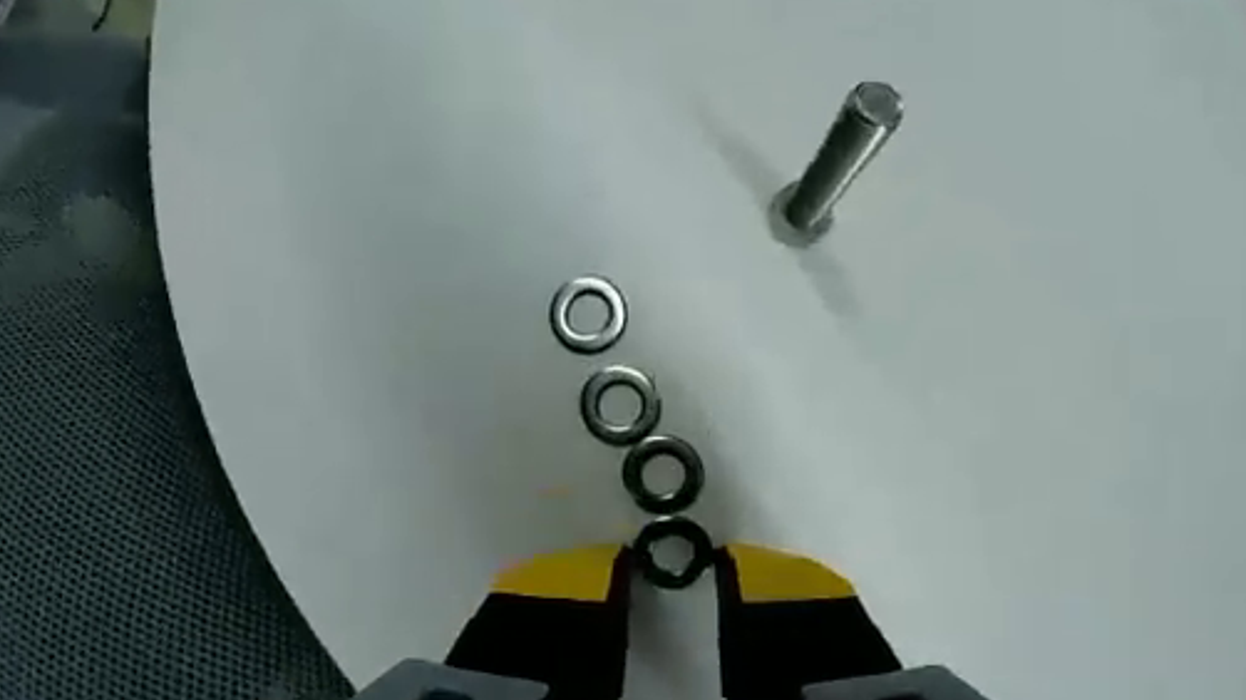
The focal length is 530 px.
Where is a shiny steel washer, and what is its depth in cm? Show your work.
Position in the image: (589, 343)
Edge pixels: (589, 276), (589, 351)
Span in pixels = 351 − 276 = 75 px
Physical span ≈ 1.8 cm
Distance from the camera = focal length × physical span / span in pixels = 530 × 1.8 / 75 = 12.7 cm
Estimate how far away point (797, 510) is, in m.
0.121
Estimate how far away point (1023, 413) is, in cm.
12.2
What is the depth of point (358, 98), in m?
0.142
